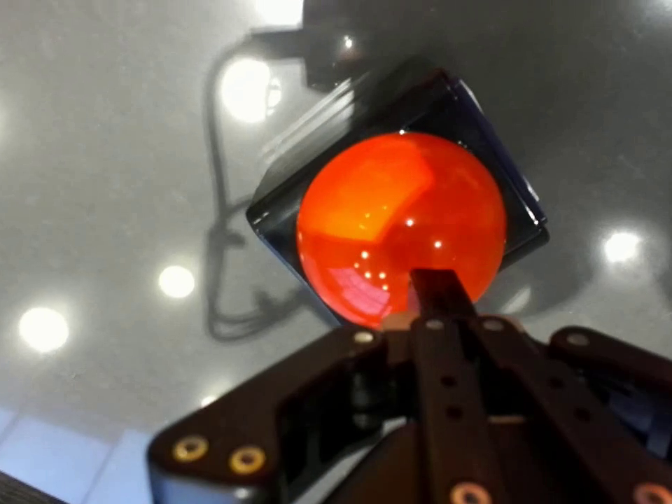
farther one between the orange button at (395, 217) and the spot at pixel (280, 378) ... The orange button at (395, 217).
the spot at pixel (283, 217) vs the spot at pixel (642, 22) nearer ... The spot at pixel (283, 217).
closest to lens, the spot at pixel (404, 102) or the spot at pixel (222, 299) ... The spot at pixel (404, 102).
